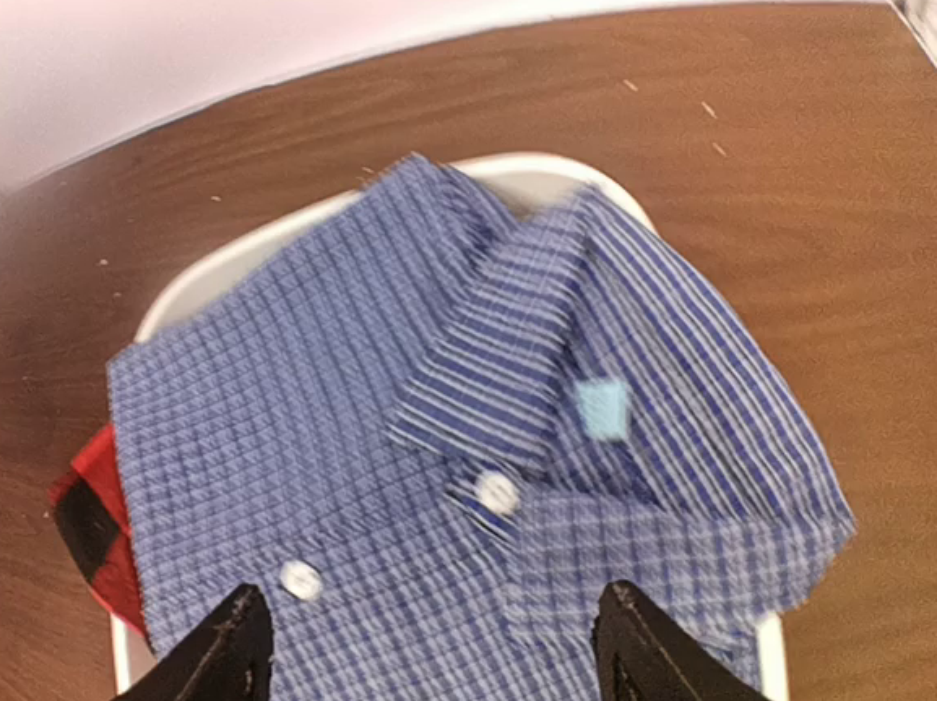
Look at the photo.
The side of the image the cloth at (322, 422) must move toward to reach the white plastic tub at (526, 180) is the right.
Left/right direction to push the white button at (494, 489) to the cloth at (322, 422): left.
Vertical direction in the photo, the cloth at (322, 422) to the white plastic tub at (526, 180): up.
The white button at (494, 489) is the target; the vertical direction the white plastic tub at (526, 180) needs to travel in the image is down.
